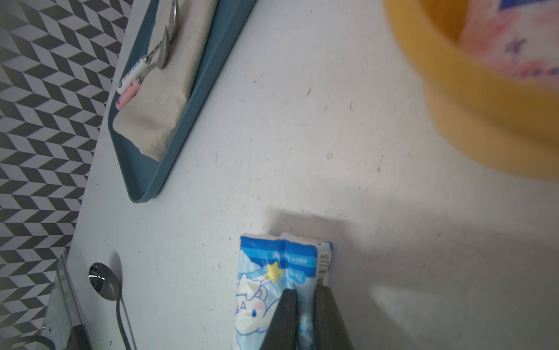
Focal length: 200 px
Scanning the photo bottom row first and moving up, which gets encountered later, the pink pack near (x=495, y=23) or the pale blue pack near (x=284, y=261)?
The pink pack
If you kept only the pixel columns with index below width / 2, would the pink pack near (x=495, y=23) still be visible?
No
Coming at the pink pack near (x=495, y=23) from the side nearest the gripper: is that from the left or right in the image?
Left
